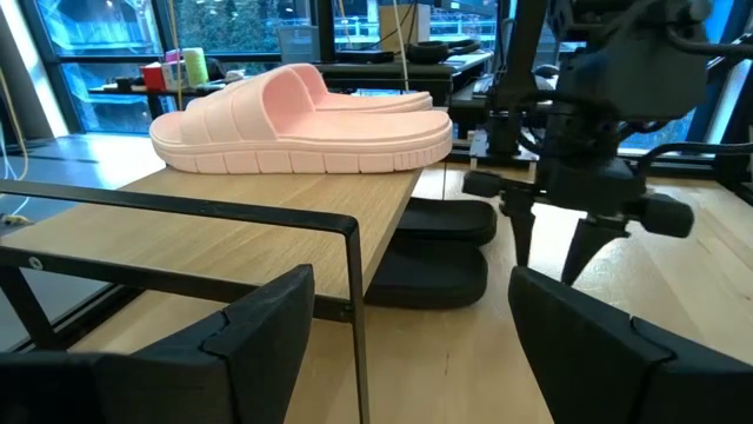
**how much up/down does the arm need to go, in the tool frame, to face the pink slide at x=257, y=130 straight on
Report lengths in centimetres. A rough figure will do. Use signs: + is up.**
+2

**Please find the distance between the light wooden top board at x=241, y=252 and the gripper's fingertips. Report lengths in centimetres. A rough figure will do.**
10

**Which side would I find the pink slide at x=257, y=130 on relative to my fingers, left or right?**
left

**What's the camera depth reading for the pink slide at x=257, y=130? Report lengths in centimetres. A rough figure will do.**
28

